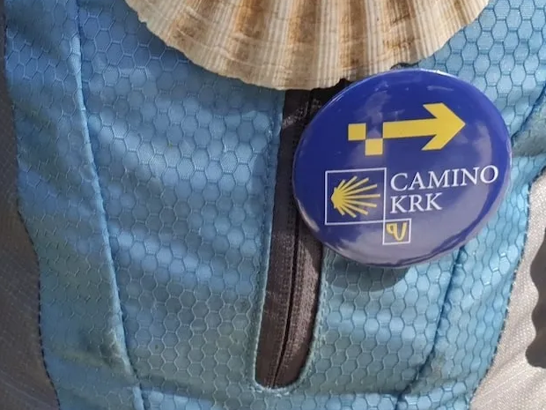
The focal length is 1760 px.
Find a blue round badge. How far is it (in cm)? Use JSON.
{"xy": [402, 167], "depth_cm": 46.7}
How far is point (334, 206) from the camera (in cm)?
47.0
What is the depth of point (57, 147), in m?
0.487
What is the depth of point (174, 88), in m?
0.478
